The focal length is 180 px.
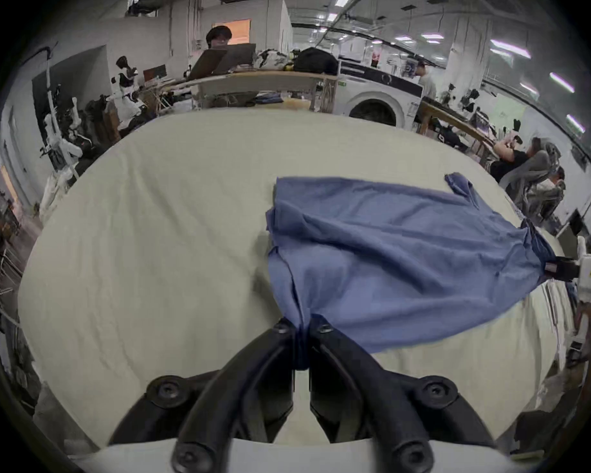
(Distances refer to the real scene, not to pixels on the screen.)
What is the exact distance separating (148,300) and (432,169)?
0.74 metres

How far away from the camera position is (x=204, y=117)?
2.046ft

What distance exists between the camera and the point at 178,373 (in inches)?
5.05

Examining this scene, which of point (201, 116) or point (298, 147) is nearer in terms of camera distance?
point (298, 147)

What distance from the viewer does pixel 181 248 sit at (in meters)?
0.22

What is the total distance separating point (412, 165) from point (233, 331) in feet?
1.92

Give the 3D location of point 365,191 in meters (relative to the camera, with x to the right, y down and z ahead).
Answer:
(0.114, -0.075, 0.280)

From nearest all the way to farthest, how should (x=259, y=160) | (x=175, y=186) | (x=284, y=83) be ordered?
(x=175, y=186) → (x=259, y=160) → (x=284, y=83)

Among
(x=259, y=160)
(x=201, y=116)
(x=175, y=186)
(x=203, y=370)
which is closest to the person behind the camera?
(x=203, y=370)

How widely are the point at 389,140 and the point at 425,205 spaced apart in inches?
16.75

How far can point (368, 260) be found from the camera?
202 mm

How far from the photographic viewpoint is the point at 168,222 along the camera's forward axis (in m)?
0.24

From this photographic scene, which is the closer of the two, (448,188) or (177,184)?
(177,184)

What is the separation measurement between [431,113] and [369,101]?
487mm

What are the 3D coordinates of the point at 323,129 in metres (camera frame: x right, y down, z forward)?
(0.092, -0.358, 0.543)

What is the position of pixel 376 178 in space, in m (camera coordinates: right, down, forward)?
(0.176, -0.127, 0.361)

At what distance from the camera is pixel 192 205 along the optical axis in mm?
266

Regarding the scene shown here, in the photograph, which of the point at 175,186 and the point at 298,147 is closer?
the point at 175,186

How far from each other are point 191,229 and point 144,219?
104 millimetres

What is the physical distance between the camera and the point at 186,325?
16.3 centimetres

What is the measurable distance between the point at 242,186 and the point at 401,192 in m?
0.29

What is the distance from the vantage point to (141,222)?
236 mm

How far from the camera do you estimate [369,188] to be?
0.29 metres
